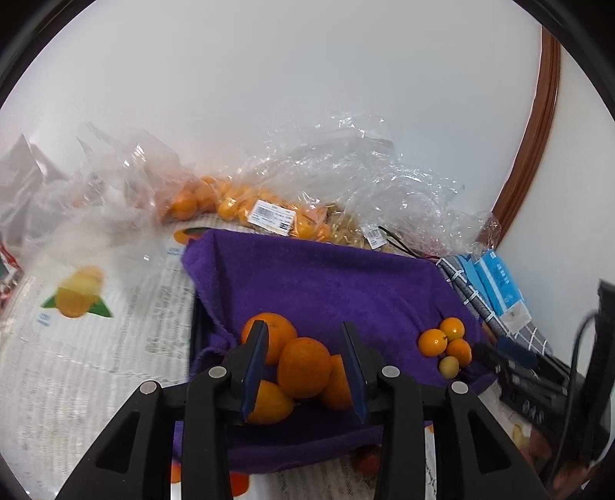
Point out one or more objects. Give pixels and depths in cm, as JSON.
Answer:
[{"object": "purple towel", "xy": [327, 281], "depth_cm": 27.7}]

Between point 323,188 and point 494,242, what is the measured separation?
45.2cm

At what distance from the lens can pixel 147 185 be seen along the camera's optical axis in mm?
157

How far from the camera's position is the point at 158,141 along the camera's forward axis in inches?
7.79

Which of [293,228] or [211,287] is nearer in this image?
[211,287]

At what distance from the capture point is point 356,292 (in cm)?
27.6

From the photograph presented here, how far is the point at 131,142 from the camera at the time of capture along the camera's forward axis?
138 millimetres

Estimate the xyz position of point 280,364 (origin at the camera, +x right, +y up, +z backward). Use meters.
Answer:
(-0.015, -0.061, -0.141)

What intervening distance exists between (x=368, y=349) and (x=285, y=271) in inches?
6.96

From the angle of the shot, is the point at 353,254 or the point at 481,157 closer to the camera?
the point at 353,254

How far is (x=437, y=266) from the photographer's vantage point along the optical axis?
1.104 feet

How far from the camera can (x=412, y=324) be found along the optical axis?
0.845 feet

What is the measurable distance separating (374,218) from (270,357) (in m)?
0.29

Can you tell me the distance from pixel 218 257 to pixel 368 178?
0.952 ft

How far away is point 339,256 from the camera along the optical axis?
11.26 inches

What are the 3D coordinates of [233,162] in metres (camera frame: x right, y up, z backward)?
(-0.112, 0.165, -0.337)

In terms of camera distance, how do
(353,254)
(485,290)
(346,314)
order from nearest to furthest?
(346,314) → (353,254) → (485,290)

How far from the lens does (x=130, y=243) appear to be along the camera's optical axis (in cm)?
22.0
